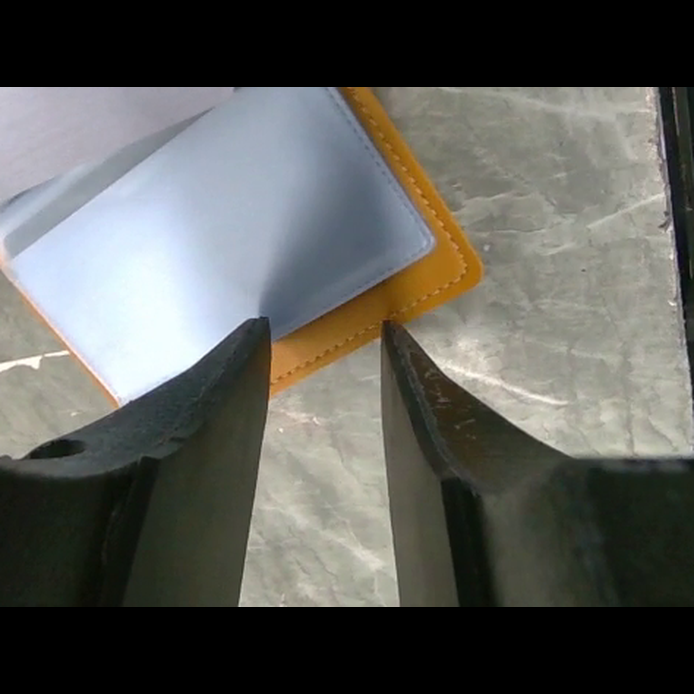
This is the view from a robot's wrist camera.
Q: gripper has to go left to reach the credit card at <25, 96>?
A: Yes.
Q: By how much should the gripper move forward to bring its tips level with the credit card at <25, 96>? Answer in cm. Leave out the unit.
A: 1.2
